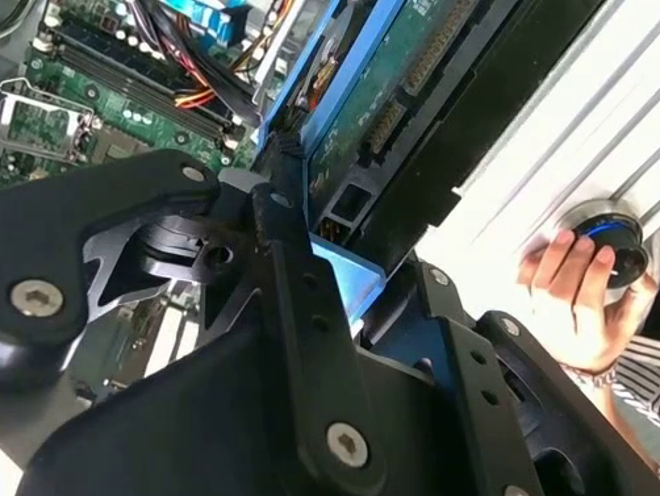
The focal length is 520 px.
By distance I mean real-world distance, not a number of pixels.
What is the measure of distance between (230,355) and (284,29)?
202mm

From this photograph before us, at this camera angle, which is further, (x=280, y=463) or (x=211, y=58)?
(x=211, y=58)

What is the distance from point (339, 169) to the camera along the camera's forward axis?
0.123 metres

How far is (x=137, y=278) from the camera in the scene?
0.342 feet

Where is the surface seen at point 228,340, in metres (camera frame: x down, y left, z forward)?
(0.014, 0.015, 0.079)

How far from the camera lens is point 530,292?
494mm

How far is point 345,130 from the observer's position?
5.05 inches

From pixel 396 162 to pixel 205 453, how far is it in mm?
74

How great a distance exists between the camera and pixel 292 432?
0.206 ft

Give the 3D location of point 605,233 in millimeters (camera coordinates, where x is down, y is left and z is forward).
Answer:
(-13, -231, 452)

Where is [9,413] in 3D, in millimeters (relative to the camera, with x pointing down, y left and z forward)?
(20, 38, 60)

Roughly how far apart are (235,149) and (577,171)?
29.1cm

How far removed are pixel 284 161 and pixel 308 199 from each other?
0.015 meters

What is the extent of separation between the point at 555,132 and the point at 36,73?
0.413m

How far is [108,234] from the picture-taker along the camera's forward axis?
85mm

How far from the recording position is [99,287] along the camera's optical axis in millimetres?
94

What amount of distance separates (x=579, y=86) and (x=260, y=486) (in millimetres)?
435

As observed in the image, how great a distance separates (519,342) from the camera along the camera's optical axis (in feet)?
0.382

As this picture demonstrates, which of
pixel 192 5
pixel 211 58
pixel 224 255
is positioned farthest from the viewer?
pixel 211 58

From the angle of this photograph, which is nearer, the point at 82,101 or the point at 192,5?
the point at 192,5

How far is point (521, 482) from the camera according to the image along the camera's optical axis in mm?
73

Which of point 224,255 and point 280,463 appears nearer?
point 280,463

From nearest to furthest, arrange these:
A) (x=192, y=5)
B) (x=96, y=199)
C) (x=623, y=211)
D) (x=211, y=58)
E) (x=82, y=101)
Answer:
1. (x=96, y=199)
2. (x=192, y=5)
3. (x=211, y=58)
4. (x=82, y=101)
5. (x=623, y=211)
